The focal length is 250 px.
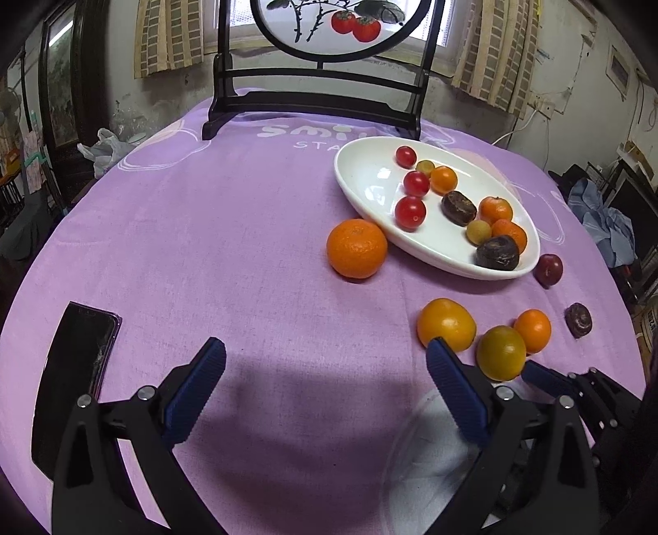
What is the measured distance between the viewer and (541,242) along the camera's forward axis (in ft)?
0.842

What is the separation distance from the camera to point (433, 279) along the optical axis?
0.202 meters

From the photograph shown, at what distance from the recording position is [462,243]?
0.228 m

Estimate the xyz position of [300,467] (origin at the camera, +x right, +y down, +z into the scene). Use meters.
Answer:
(-0.014, 0.108, 0.108)

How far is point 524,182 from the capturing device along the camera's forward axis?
1.193 feet

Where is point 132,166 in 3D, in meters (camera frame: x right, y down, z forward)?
(-0.275, -0.149, 0.259)

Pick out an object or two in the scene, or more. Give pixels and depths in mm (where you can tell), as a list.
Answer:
- mandarin (357,248): 173 mm
- dark phone (78,371)
- black framed screen stand (317,103): 368 mm
- greenish-yellow fruit (501,353): 131 mm
- white oval dish (370,177): 280 mm
- yellow-orange fruit (446,323): 142 mm

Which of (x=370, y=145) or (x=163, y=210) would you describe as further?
(x=370, y=145)

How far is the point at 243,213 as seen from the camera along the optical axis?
0.225m

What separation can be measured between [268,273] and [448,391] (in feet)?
0.478

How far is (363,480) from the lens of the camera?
0.345 ft

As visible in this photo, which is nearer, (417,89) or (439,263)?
(439,263)

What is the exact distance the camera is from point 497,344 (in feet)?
0.445

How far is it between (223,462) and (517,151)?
1.413 m

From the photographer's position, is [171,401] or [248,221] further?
[248,221]

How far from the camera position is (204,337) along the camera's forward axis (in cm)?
14.9

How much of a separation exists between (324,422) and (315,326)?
6.3 centimetres

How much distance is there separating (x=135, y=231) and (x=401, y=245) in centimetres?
24.6
